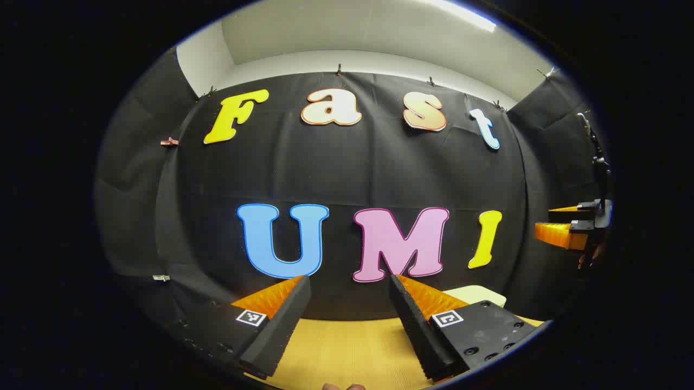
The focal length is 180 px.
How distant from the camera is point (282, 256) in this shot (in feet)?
1.757

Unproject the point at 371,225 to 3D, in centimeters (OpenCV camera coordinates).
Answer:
(7.4, 9.9, 56.6)

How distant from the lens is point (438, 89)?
61.9 cm

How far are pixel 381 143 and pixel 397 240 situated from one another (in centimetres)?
39.4

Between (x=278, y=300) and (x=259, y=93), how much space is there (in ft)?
2.929

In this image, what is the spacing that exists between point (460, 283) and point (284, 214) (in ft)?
2.619

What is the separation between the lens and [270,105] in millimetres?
585

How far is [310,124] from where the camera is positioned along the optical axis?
58.0 cm

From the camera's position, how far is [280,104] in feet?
1.925

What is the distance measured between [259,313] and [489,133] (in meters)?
1.060

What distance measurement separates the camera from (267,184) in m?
0.544

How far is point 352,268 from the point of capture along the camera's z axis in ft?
1.841

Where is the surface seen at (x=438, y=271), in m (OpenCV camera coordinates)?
(0.356, 0.322, 0.565)

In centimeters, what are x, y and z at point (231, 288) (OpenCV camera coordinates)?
(-51.1, 44.1, 53.0)

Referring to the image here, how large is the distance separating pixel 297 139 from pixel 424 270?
2.390 feet

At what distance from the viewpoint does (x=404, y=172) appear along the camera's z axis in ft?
1.924

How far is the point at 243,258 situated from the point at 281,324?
60.8cm

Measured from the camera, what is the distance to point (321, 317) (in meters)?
0.580
